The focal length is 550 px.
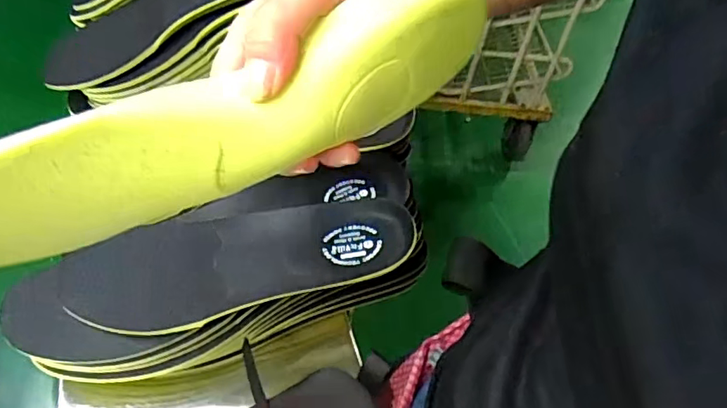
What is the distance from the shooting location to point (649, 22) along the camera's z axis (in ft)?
0.637

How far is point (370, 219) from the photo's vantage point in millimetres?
405

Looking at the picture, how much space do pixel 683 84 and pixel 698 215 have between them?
0.043m

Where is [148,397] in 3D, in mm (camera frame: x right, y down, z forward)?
(-171, 154, 421)

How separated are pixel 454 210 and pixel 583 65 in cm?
54.9

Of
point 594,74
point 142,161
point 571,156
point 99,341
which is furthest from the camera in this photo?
point 594,74

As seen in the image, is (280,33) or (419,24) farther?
(419,24)

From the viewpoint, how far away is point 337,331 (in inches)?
18.74

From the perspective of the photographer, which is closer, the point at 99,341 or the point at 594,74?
the point at 99,341

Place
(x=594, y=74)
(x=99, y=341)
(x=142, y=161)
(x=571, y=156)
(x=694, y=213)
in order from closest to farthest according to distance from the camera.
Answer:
(x=694, y=213) → (x=142, y=161) → (x=571, y=156) → (x=99, y=341) → (x=594, y=74)

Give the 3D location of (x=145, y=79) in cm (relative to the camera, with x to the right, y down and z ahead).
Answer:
(-19.2, -11.0, 46.7)

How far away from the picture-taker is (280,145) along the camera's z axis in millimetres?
216

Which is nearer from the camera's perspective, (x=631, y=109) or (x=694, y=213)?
(x=694, y=213)

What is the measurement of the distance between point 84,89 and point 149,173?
0.350m

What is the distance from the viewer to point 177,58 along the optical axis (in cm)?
46.1

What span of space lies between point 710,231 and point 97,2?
566mm

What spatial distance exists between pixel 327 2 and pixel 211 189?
0.085 meters

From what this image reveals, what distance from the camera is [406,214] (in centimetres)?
39.5

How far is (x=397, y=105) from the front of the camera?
0.814ft

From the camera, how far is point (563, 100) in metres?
1.706

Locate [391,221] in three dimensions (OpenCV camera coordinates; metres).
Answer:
(0.019, 0.013, 0.397)

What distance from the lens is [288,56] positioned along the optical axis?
20.4 cm
